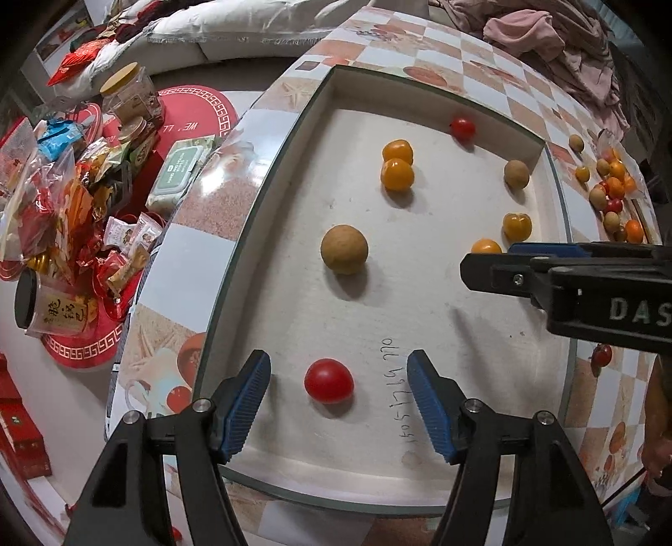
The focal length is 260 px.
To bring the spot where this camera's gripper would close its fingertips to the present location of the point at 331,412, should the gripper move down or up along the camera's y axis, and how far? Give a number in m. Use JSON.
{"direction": "down", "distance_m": 0.033}

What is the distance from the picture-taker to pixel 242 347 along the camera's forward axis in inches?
5.33

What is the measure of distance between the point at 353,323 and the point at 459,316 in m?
0.07

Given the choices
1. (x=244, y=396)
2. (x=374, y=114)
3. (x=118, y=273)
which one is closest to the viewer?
(x=244, y=396)

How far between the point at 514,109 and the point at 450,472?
387mm

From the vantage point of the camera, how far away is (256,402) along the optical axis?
95mm

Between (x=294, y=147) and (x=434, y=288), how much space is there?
12.5 cm

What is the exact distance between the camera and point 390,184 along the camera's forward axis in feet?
0.50

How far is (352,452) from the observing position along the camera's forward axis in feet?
0.40

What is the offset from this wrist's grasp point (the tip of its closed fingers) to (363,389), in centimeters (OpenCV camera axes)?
(1.3, 2.1, 0.1)

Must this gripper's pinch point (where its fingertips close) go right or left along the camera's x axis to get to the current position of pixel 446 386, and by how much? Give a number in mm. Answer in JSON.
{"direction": "right", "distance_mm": 39}

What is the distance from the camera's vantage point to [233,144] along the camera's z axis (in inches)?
6.93

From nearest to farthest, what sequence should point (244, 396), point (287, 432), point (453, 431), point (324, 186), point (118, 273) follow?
point (453, 431), point (244, 396), point (287, 432), point (324, 186), point (118, 273)

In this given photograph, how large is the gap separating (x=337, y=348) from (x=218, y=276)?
0.09 meters

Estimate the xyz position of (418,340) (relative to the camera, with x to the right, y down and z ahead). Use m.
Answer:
(0.045, 0.030, 0.140)

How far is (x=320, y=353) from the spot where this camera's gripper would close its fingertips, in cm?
1.1

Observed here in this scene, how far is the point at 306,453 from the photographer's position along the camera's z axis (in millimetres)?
122

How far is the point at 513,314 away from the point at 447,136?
156 mm

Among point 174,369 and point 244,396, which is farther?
point 174,369

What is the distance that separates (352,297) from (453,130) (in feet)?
0.56

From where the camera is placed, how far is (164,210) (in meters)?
0.31

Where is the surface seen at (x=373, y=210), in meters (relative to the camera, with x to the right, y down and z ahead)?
(0.022, -0.048, 0.159)

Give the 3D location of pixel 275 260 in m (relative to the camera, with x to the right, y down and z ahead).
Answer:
(-0.037, -0.015, 0.148)

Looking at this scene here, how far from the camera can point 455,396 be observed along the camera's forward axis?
76 millimetres

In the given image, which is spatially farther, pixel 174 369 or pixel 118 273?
pixel 118 273

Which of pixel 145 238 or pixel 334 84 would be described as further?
pixel 145 238

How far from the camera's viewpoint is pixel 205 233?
156 mm
